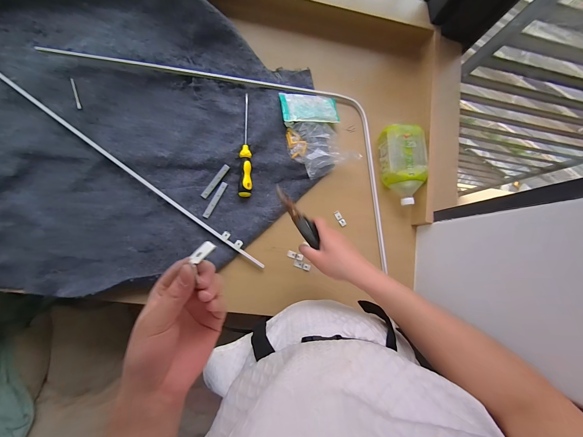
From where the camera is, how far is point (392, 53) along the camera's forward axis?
0.71 meters

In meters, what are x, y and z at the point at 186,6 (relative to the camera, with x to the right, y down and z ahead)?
(-0.237, -0.477, 0.561)

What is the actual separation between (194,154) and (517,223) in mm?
637

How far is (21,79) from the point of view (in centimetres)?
53.2

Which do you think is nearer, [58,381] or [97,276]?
[97,276]

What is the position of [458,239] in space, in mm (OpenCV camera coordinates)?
(351, 44, 526)

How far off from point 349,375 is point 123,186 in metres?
0.58

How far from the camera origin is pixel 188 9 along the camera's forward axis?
1.850ft

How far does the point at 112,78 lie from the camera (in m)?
0.56

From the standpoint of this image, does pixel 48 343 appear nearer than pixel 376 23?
No

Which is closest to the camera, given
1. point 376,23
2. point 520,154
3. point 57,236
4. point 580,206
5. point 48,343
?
point 580,206

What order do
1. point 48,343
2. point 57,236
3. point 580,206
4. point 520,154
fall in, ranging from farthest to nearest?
point 520,154
point 48,343
point 57,236
point 580,206

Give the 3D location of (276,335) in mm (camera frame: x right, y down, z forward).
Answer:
(-23, 181, 386)

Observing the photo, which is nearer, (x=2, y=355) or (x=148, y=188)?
(x=148, y=188)

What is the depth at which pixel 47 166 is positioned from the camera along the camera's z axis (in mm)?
537

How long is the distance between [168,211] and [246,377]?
16.01 inches

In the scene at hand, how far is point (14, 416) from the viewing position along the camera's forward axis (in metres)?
0.68

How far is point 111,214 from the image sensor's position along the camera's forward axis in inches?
21.68

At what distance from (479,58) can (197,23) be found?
829mm

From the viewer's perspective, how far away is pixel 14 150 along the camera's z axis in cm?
54.1

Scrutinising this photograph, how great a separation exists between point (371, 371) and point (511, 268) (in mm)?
339

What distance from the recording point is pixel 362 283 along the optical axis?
39.1cm

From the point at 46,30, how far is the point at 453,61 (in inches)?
38.06
